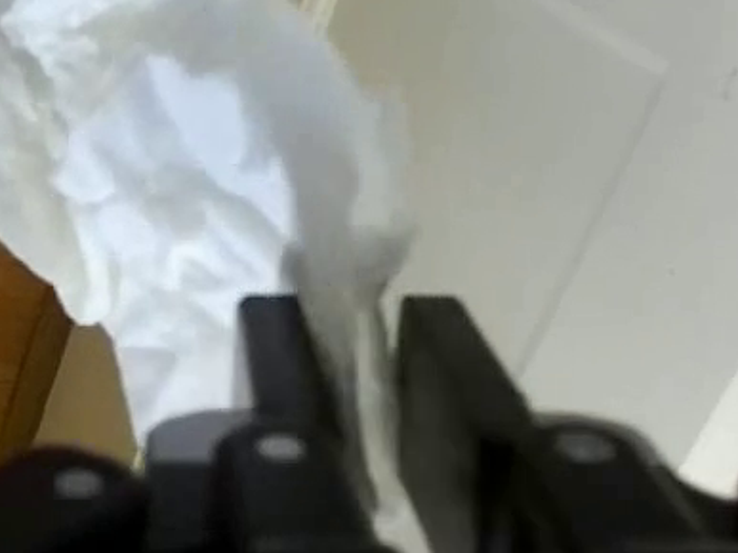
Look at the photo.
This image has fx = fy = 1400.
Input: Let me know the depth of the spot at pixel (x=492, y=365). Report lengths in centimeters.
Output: around 15.3 centimeters
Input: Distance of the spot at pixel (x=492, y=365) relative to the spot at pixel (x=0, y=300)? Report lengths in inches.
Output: around 35.6 inches
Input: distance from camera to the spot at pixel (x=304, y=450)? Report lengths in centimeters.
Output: around 12.8 centimeters
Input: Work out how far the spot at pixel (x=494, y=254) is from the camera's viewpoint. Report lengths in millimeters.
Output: around 678 millimeters
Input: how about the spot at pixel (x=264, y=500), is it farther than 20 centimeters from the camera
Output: no
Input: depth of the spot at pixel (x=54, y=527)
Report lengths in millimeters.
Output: around 110 millimeters
